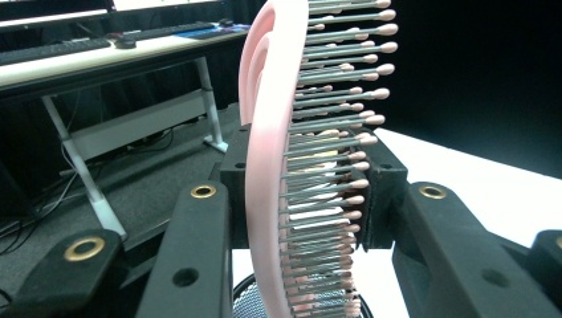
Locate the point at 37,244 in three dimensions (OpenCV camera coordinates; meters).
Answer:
(-1.092, 0.383, 1.282)

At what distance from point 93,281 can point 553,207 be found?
471 mm

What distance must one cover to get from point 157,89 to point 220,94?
586 millimetres

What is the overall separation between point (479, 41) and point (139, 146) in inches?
75.39

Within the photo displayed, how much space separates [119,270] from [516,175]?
50.0 cm

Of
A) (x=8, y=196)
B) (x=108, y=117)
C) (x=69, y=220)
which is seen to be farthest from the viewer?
(x=108, y=117)

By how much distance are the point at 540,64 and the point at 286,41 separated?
34.50 inches

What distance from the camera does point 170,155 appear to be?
1875mm

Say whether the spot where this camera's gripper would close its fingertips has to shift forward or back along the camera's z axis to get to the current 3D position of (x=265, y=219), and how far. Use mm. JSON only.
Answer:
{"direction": "back", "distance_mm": 35}

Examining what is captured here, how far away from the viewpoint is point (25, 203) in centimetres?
119.5

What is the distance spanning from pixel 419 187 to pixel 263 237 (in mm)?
46

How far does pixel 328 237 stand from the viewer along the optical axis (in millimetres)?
93

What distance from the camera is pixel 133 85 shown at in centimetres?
168.5

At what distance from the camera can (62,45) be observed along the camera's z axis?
3.638ft

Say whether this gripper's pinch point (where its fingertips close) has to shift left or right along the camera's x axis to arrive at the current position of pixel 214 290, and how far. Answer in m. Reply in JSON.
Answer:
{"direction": "left", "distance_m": 0.022}

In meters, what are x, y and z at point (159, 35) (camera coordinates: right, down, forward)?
(-0.535, -0.548, 1.262)

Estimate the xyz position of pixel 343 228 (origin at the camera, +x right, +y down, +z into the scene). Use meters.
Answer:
(0.020, 0.022, 0.093)

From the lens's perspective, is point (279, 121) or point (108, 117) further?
point (108, 117)

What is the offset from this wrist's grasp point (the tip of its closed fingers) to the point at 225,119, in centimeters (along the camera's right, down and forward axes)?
(-43.4, -30.6, 211.2)

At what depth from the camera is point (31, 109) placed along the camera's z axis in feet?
4.66

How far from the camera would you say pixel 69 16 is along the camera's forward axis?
1.15m

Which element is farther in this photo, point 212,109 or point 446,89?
point 212,109

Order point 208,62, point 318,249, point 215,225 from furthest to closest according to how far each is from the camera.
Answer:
point 208,62
point 318,249
point 215,225

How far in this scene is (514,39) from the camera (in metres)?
0.68

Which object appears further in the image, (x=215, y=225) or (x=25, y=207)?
(x=25, y=207)

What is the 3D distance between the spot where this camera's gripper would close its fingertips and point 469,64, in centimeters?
87.1

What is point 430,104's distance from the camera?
89.9 centimetres
